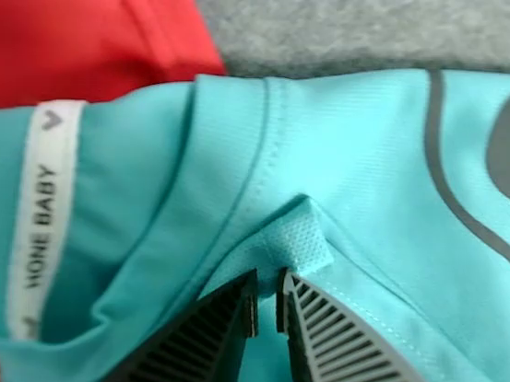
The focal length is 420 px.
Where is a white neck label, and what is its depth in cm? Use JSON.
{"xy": [43, 212], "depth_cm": 12.2}
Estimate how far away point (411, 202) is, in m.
0.13
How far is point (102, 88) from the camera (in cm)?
12.6
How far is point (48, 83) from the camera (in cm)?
12.2
